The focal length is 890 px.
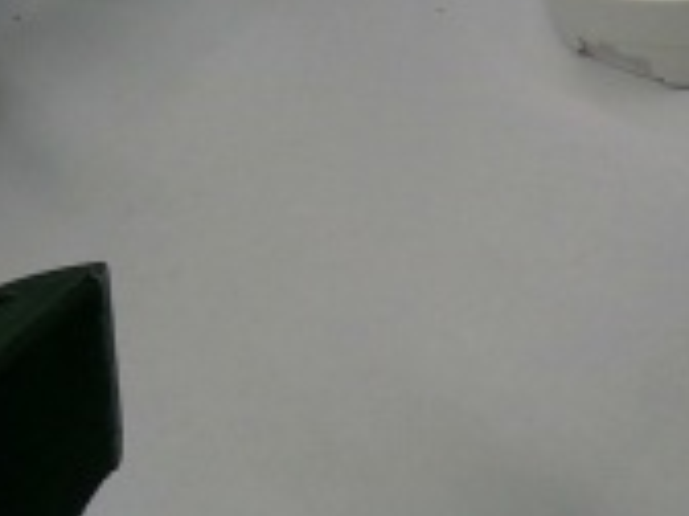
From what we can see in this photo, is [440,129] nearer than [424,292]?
No

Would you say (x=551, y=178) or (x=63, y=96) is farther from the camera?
(x=63, y=96)

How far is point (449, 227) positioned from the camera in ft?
0.758

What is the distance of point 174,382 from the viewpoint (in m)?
0.240

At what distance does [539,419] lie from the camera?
0.618 feet

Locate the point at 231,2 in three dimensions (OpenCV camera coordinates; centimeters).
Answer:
(-4.2, -9.7, 34.1)

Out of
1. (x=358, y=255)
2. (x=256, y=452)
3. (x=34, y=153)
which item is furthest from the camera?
(x=34, y=153)

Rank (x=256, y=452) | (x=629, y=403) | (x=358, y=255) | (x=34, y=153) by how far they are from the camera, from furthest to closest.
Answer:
(x=34, y=153)
(x=358, y=255)
(x=256, y=452)
(x=629, y=403)

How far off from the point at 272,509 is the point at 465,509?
4.6 cm

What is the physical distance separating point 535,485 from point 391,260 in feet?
0.243

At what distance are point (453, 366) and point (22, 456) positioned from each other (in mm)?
137

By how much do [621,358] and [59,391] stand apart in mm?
135

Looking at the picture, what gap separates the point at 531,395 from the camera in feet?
0.632

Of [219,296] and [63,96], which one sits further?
[63,96]

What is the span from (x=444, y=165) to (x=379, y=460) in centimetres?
8.5

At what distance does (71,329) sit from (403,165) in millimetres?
173

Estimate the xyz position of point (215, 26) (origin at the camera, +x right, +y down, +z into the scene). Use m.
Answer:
(-0.047, -0.086, 0.336)

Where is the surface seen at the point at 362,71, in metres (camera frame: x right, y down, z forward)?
(0.007, -0.059, 0.283)

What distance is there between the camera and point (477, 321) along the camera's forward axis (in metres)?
0.210

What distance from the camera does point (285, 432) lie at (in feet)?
0.706

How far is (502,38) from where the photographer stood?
0.265 m

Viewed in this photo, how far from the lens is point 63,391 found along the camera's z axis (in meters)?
0.084

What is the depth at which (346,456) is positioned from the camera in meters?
0.204
